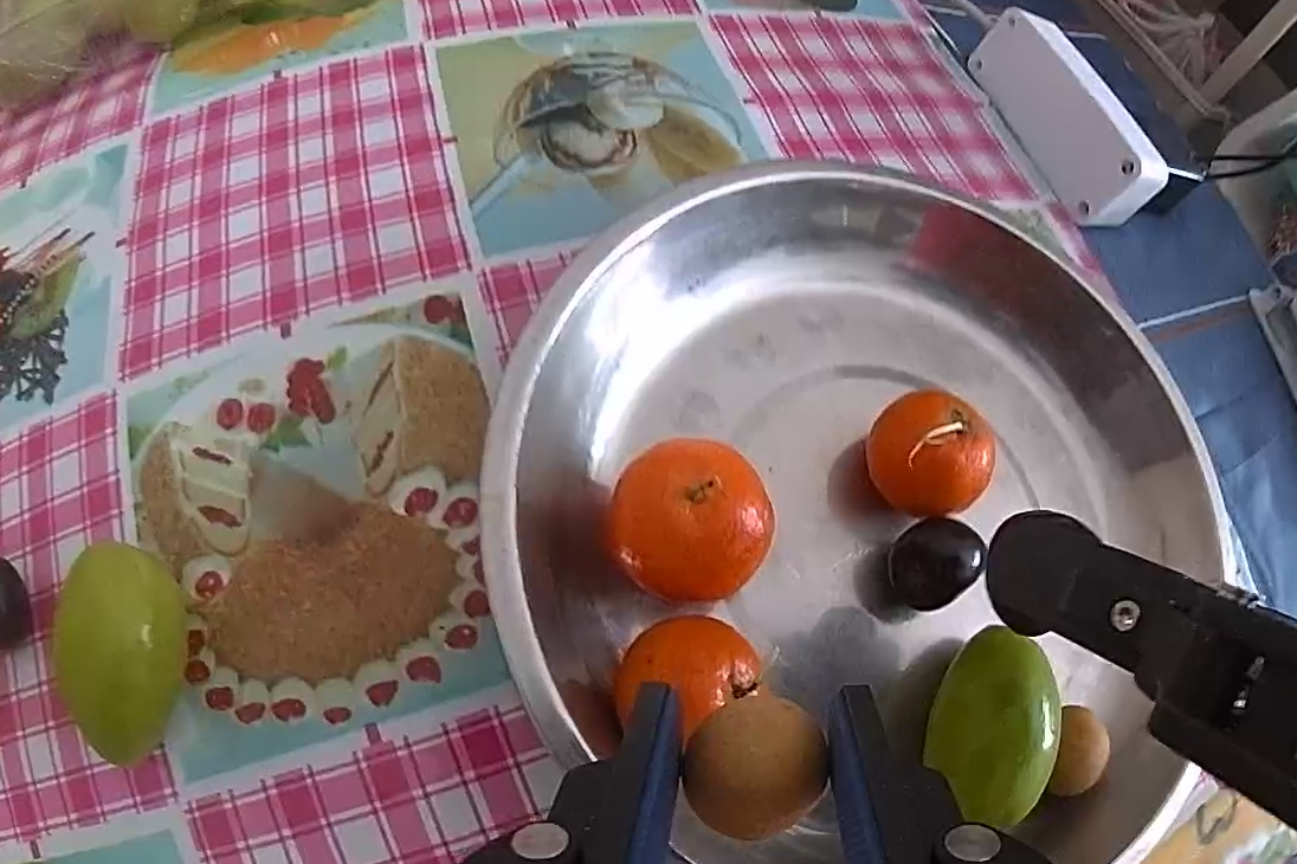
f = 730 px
Gust hitting the green mango on its outward-facing side: would it move left or right in the photo? Return JSON.
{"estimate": "left"}
From the camera's angle, does the round brown fruit at pixel (755, 769) head right if it's pushed away from the green mango? Return JSON.
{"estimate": "no"}
Suppose you skip the round brown fruit at pixel (755, 769) except when it is nearer the camera than the small brown fruit at pixel (1078, 752). Do you skip the round brown fruit at pixel (755, 769)? Return JSON.
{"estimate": "no"}
If this scene were split into depth-ordered layers for compositing, would the layer for the round brown fruit at pixel (755, 769) sit below the layer for the green mango? Return JSON.
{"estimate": "no"}
